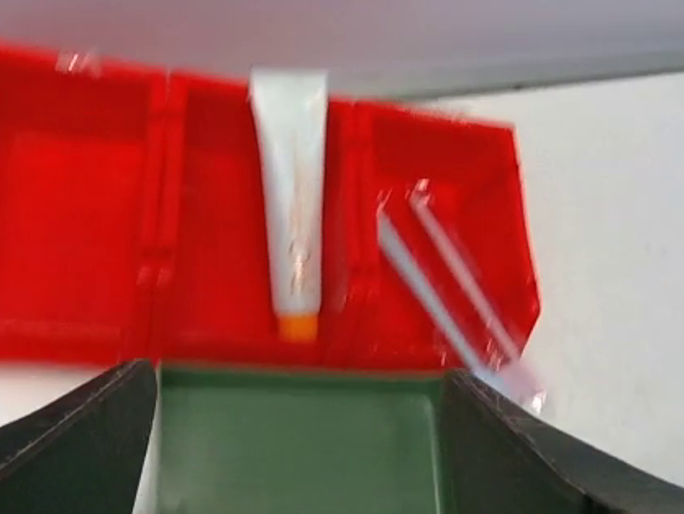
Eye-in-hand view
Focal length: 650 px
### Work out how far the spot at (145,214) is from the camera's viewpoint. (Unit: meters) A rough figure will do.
0.36 meters

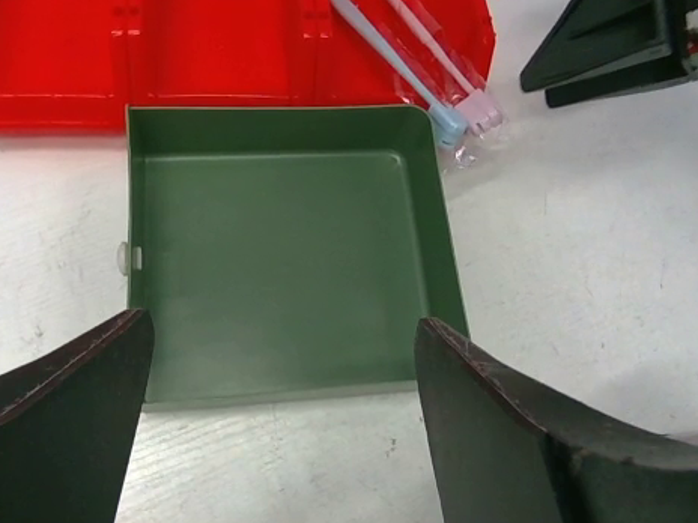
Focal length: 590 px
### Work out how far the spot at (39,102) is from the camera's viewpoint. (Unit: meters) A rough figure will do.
0.37 meters

